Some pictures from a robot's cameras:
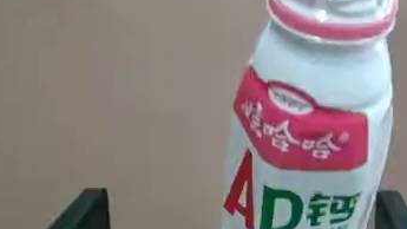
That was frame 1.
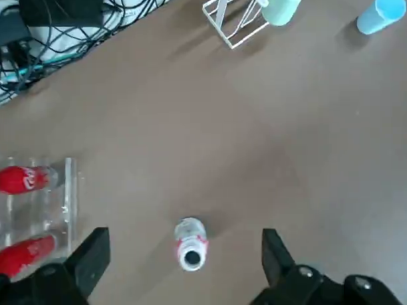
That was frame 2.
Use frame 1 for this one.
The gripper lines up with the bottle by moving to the right.
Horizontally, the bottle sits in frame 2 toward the left.
